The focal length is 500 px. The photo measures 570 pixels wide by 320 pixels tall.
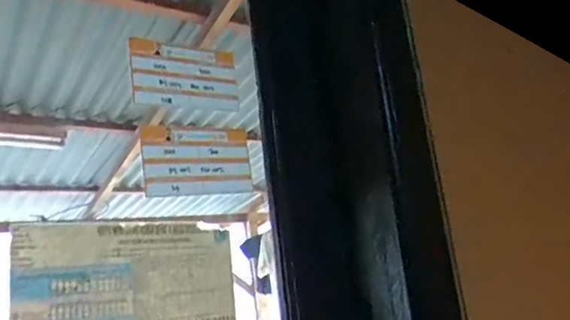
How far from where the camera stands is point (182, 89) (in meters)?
0.446

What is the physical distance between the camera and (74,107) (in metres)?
1.996

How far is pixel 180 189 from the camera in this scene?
41.6cm

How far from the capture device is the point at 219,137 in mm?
447

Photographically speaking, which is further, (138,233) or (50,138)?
(50,138)

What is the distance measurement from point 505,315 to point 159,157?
0.321 metres

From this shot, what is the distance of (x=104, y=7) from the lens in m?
1.572

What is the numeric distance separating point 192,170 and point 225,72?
0.104 meters

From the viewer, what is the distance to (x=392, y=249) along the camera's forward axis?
42.2 cm

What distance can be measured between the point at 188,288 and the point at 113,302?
0.193ft

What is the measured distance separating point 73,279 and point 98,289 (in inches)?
0.75

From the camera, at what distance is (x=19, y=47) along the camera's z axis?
1.676 metres

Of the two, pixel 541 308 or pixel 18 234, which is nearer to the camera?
pixel 18 234

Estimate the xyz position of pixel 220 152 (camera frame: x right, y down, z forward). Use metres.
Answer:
(-0.057, -0.006, 0.448)

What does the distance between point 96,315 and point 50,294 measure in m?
0.035

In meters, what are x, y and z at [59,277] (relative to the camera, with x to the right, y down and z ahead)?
(-0.156, 0.081, 0.348)

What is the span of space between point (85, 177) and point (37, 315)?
2579 millimetres

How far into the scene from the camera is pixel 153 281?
38.5 cm

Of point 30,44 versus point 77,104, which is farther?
point 77,104

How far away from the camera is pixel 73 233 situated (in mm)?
358

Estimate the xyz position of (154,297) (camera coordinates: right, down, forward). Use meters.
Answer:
(-0.099, 0.105, 0.382)

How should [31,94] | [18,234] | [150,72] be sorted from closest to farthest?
[18,234], [150,72], [31,94]

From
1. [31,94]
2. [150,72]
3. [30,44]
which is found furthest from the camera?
[31,94]
